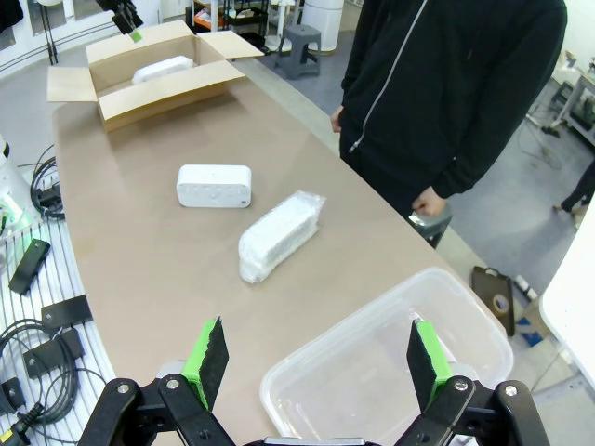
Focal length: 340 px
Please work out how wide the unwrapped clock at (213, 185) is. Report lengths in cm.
My estimate is 8.0 cm.
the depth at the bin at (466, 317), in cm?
The bin at (466, 317) sits about 46.2 cm away.
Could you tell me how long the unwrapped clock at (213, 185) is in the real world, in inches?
Approximately 5.4 in.
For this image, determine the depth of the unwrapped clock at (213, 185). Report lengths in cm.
57.9 cm from the camera.
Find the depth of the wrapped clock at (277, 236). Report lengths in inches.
Around 20.2 in.
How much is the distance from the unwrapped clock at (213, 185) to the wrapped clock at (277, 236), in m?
Approximately 0.162 m.
